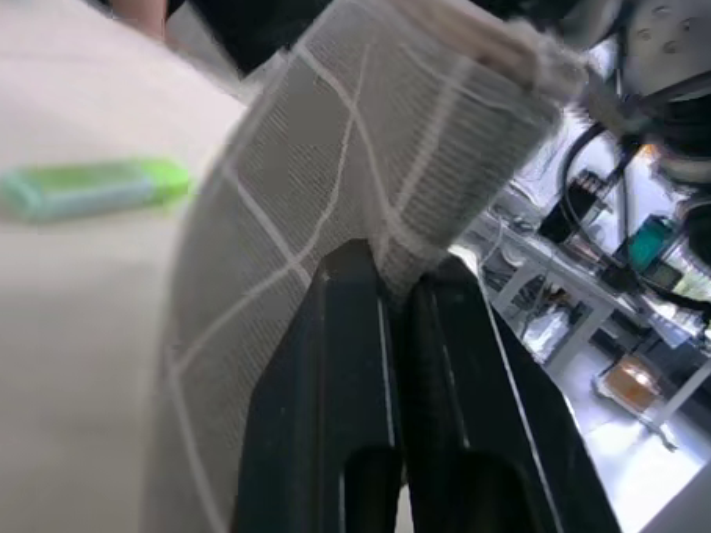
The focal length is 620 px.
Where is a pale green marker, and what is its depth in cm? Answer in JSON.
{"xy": [91, 184], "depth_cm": 27.5}
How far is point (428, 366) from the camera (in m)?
0.066
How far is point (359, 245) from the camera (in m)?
0.085
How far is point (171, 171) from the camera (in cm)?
34.2
